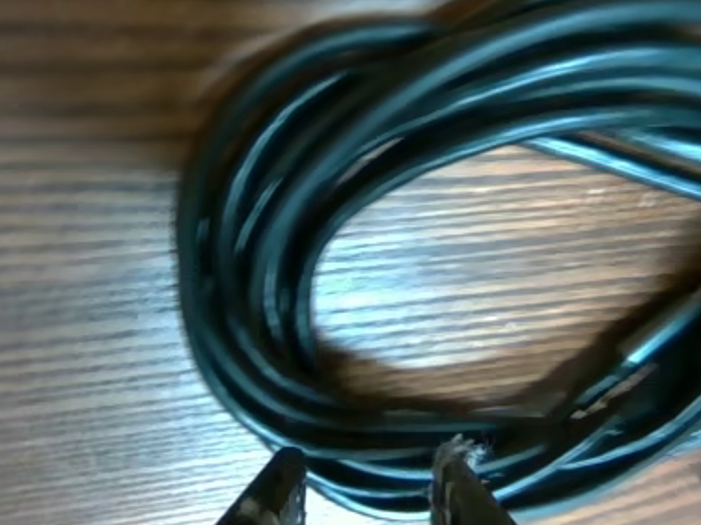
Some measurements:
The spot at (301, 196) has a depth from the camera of ten centimetres.
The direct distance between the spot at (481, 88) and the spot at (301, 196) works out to three centimetres.
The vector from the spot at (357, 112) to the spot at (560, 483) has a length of eleven centimetres.
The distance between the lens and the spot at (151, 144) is ten centimetres.
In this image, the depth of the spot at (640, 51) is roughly nine centimetres.
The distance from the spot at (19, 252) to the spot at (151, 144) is three centimetres.
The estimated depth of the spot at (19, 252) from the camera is ten centimetres.
